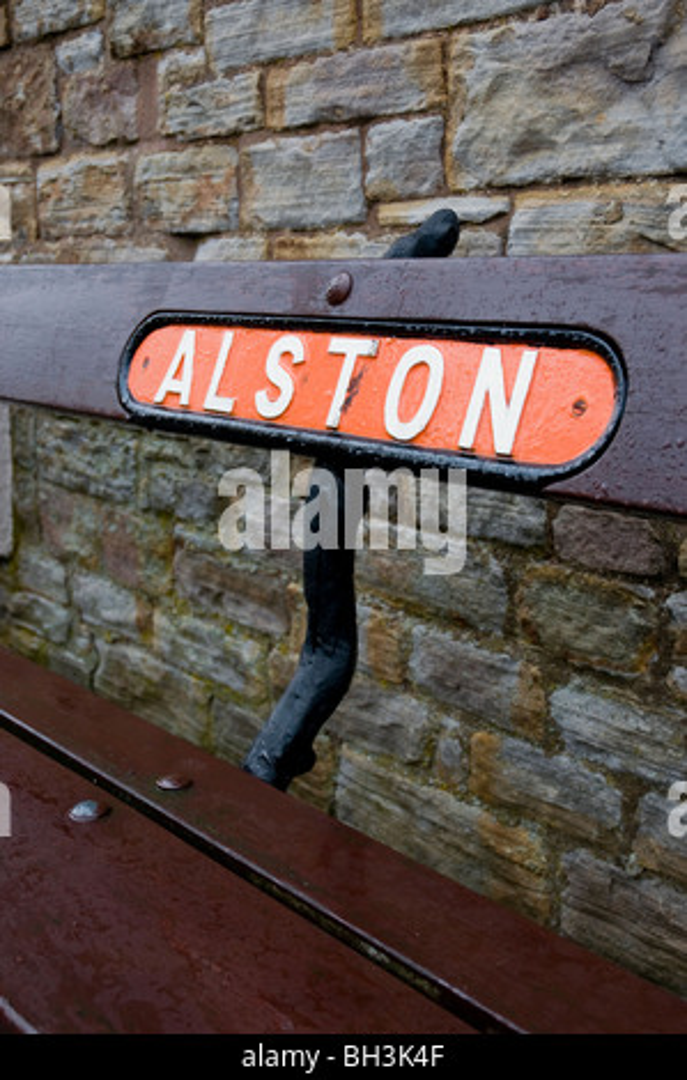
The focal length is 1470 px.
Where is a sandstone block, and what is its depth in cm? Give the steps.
Pixel: (357, 86)
Opposite edges: (267, 102), (442, 70)
Size in pixels = √((442 - 267)² + (102 - 70)²) = 178 px
Real size ≈ 23.0 cm
Depth = focal length · real size / size in pixels = 1470 · 23.0 / 178 = 189.9 cm
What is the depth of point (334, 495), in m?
1.160
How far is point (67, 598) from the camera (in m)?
2.645
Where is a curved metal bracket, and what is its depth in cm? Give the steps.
Pixel: (332, 600)
Opposite edges: (281, 789), (433, 214)
Size in pixels = √((433 - 281)² + (789 - 214)²) = 595 px
Real size ≈ 46.9 cm
Depth = focal length · real size / size in pixels = 1470 · 46.9 / 595 = 115.9 cm
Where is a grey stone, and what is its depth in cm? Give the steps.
Pixel: (442, 832)
Opposite edges: (338, 777), (545, 888)
Size in pixels = √((545 - 338)² + (888 - 777)²) = 235 px
Real size ≈ 31.2 cm
Depth = focal length · real size / size in pixels = 1470 · 31.2 / 235 = 195.2 cm
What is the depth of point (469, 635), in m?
1.894
